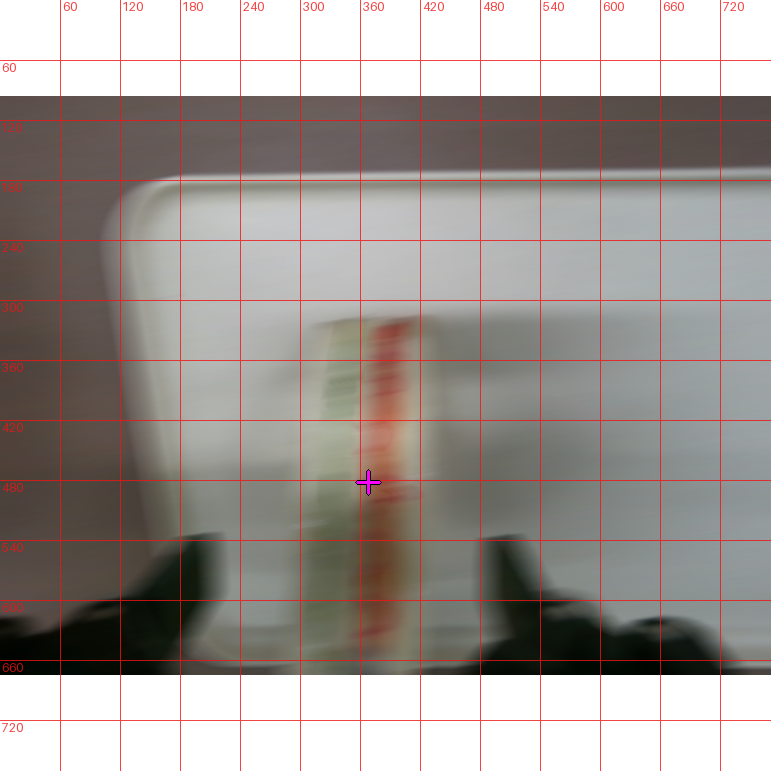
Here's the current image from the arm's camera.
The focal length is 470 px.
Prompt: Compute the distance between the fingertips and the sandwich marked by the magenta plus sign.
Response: 2.1 centimetres.

